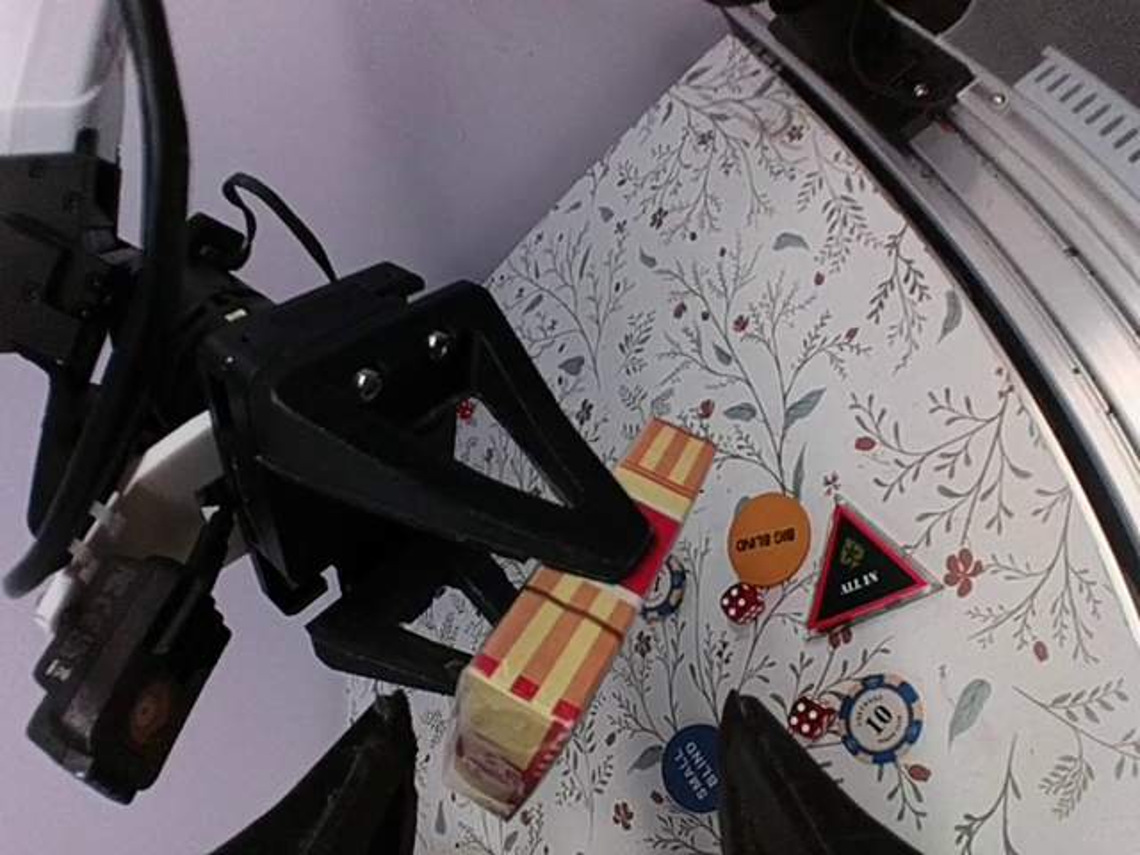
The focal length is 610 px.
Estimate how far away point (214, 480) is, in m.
0.14
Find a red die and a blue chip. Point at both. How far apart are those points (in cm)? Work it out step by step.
Red die: pixel (741, 604), depth ≈ 28.4 cm
Blue chip: pixel (690, 766), depth ≈ 27.6 cm
Offset across the image ≈ 9.1 cm
Depth offset = 28.4 − 27.6 = 0.8 cm
Straight-line distance = √(offset across the image² + depth offset²) = √(9.1² + 0.8²) = 9.1 cm
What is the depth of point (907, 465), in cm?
24.6
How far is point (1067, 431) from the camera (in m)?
0.19
